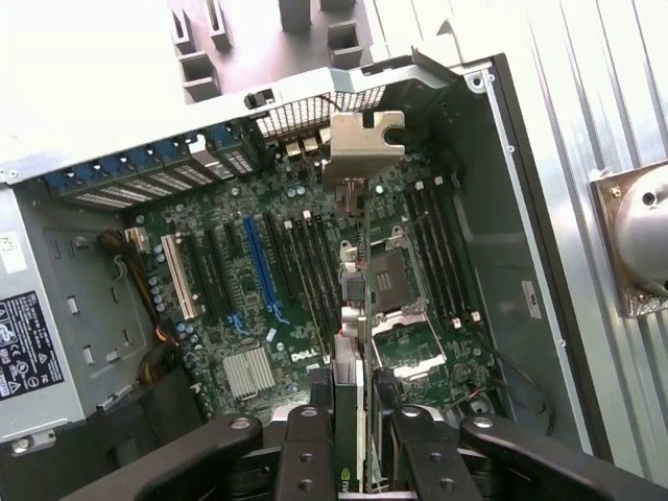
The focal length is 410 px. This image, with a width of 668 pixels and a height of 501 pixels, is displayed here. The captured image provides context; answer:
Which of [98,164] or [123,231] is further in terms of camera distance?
[123,231]

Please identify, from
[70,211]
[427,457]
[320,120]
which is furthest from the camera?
[320,120]

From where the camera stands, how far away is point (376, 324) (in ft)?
1.369

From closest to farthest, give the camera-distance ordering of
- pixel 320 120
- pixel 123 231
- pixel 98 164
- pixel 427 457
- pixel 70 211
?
pixel 427 457 → pixel 98 164 → pixel 70 211 → pixel 320 120 → pixel 123 231

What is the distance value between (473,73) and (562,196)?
24.7cm

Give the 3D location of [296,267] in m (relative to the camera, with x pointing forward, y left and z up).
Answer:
(0.420, 0.037, -0.012)

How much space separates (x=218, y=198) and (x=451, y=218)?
24.0cm

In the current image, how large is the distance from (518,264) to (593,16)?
1.109ft

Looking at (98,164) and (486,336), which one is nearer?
(98,164)

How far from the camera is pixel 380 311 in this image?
423 millimetres

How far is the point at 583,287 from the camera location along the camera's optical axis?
460 millimetres

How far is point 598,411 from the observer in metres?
0.284

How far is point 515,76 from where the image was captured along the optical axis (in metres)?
0.449

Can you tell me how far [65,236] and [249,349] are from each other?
195mm

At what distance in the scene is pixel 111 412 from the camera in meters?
0.287

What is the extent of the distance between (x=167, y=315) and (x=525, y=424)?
371 mm

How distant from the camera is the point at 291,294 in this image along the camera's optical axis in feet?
1.371

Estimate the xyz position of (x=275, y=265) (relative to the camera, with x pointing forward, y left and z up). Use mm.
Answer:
(420, 59, -10)

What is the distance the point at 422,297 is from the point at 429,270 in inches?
1.15

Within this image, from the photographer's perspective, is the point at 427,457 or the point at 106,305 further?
the point at 106,305

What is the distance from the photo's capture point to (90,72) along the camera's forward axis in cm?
42.4

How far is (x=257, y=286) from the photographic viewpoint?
16.56 inches

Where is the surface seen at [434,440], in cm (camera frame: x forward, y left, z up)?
(9.3, -2.3, -4.2)
